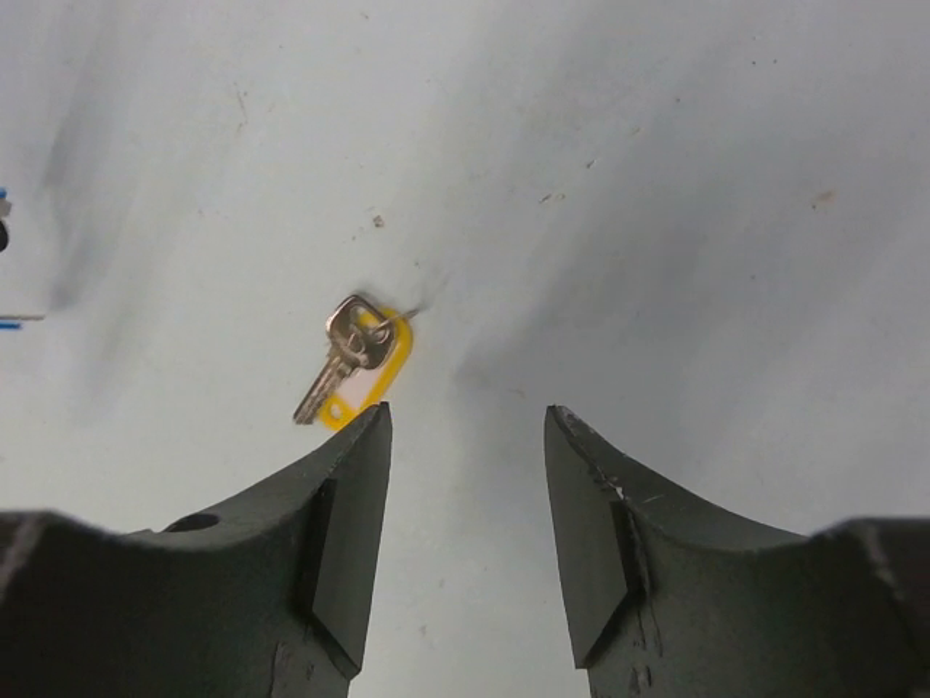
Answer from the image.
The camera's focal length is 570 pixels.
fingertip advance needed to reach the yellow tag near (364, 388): 4 cm.
